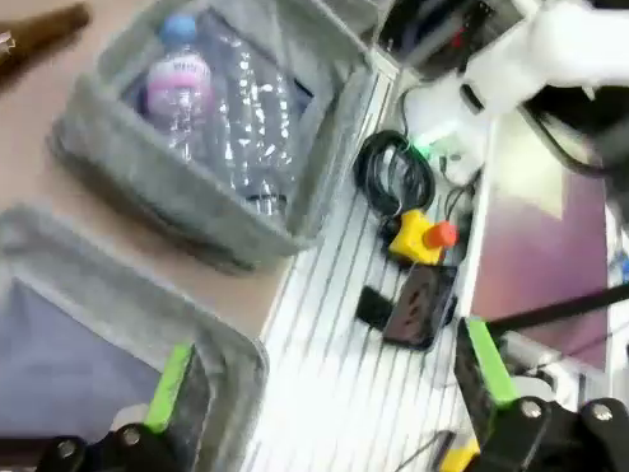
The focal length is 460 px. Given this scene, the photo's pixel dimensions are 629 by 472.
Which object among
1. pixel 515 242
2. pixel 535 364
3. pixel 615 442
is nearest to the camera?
pixel 615 442

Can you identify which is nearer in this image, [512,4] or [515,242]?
[515,242]

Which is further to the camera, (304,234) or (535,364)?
(535,364)

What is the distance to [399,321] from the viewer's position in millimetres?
607

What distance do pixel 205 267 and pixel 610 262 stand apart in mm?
1011

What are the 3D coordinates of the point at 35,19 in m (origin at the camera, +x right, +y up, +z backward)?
(-0.244, 0.186, -0.320)

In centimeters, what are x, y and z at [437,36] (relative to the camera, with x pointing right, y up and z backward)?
(57.8, 93.7, -198.3)

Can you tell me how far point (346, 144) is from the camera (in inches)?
16.68

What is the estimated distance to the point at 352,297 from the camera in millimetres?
663

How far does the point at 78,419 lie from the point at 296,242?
21.0 centimetres

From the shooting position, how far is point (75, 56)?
374mm

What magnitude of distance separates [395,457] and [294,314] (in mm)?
261

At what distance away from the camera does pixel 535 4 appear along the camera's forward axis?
1.699m

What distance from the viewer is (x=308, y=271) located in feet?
2.075

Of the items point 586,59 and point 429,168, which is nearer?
point 586,59

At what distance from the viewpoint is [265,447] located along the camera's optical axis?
1.690ft

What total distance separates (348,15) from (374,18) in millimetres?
35

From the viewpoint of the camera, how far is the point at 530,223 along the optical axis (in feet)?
2.832

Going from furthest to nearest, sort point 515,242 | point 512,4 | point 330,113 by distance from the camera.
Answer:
1. point 512,4
2. point 515,242
3. point 330,113

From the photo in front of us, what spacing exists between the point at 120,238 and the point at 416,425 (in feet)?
1.709

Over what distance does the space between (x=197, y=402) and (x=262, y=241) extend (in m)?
0.222

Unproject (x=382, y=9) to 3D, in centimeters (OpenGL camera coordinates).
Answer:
(8.8, 29.3, -54.6)

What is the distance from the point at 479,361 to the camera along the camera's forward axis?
11.5 cm
